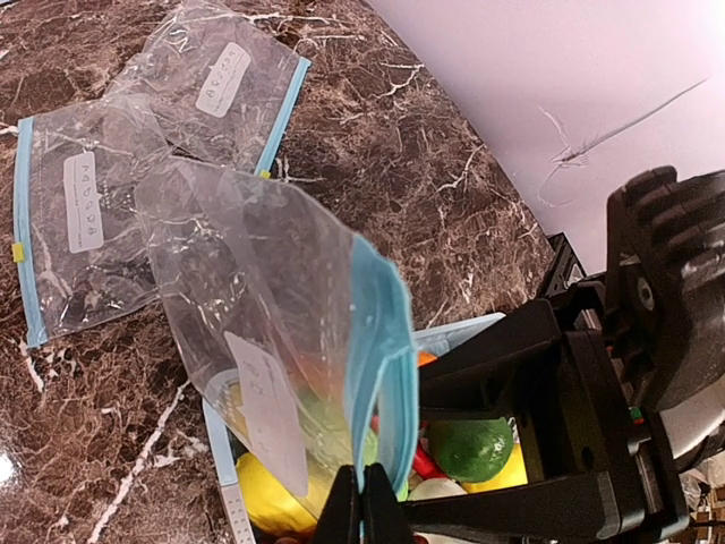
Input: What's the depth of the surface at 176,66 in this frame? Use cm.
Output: 32.9 cm
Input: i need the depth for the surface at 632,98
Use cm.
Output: 47.6 cm
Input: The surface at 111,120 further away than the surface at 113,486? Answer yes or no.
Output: yes
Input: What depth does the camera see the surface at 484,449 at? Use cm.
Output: 25.1 cm
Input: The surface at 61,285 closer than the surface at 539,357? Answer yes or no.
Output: no
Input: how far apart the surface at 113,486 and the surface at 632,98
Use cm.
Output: 81.0 cm
